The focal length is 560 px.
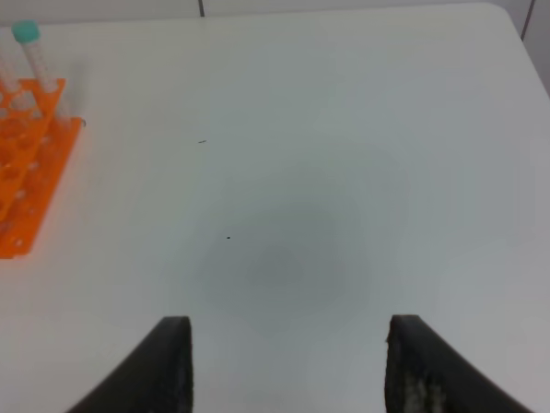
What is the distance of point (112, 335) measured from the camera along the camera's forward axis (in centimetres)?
40.3

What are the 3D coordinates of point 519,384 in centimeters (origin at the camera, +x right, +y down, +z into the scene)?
(15.7, 11.5, 36.5)

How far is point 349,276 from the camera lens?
1.403 ft

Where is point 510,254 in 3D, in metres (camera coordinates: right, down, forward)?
(0.181, 0.037, 0.436)

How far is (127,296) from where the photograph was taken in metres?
0.425

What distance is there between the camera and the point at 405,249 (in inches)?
17.45

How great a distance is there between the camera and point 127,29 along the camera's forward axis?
26.91 inches

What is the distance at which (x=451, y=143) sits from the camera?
52.5 centimetres

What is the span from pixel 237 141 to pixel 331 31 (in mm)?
214

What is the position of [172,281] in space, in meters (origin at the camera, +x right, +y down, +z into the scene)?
(-0.079, 0.058, 0.432)

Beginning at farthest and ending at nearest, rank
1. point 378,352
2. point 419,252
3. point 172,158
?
point 172,158, point 419,252, point 378,352

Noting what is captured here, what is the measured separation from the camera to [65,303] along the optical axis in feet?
1.391

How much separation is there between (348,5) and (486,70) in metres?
0.192

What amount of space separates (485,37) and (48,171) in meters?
0.487

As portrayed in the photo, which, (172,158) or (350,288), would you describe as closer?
(350,288)

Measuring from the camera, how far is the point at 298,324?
40.2cm

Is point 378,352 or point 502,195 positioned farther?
point 502,195

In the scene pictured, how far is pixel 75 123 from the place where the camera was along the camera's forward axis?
558 millimetres

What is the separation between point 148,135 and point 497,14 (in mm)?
435

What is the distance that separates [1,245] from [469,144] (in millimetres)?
413

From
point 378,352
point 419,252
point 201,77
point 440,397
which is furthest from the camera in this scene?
point 201,77

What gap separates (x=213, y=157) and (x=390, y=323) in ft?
0.752

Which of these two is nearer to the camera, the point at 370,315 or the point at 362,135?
the point at 370,315
